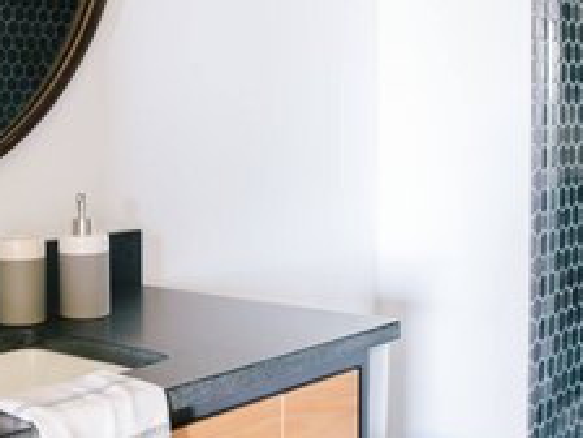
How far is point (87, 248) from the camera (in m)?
1.877
